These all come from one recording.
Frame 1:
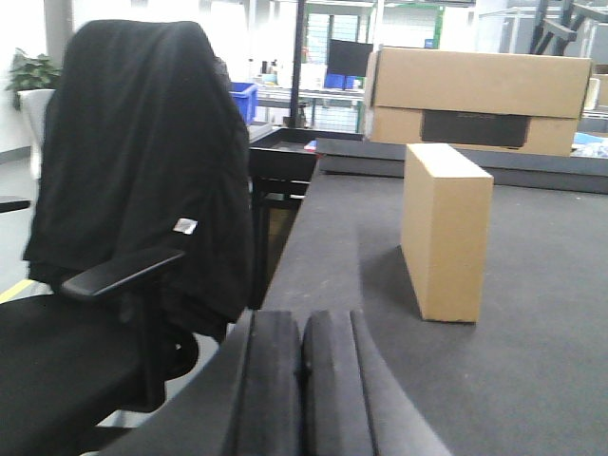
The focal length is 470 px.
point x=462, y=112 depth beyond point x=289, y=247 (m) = 0.41
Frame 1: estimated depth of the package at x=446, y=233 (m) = 0.42
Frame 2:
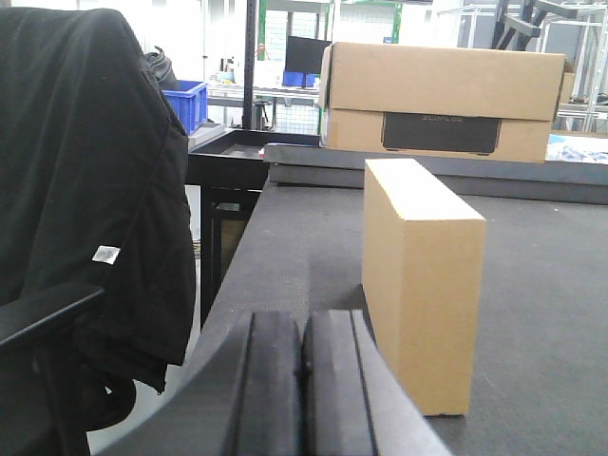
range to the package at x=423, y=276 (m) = 0.31
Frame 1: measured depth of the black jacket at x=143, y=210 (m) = 0.95
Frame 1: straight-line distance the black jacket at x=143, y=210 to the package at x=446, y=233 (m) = 0.69
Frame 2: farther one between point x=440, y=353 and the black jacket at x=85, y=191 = black jacket at x=85, y=191
